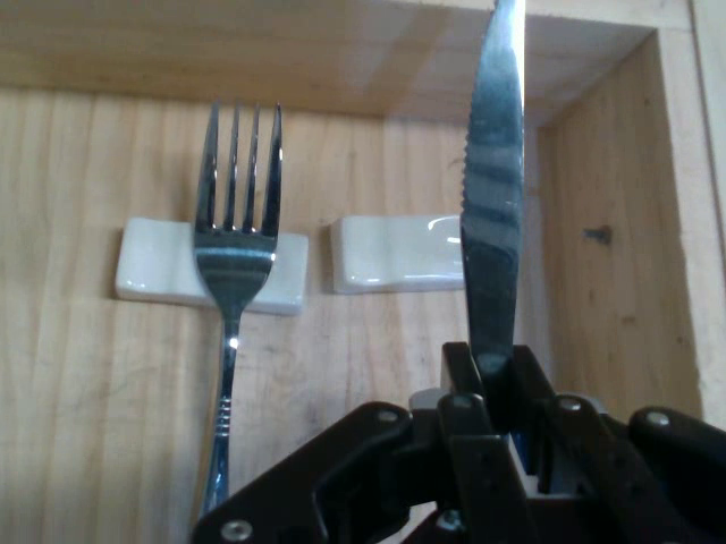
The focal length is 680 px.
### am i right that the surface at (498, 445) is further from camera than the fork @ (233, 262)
no

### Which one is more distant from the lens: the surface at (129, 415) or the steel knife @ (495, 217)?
The farther one is the surface at (129, 415).

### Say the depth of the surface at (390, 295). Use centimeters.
Roughly 30.2 centimeters from the viewpoint.

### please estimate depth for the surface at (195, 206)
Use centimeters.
The surface at (195, 206) sits about 29.4 centimeters away.

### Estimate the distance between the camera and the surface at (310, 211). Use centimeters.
It's roughly 30.6 centimeters from the lens.

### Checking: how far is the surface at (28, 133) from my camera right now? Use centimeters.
Maybe 29.2 centimeters.

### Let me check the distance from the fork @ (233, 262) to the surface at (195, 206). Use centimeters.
Close to 3.9 centimeters.

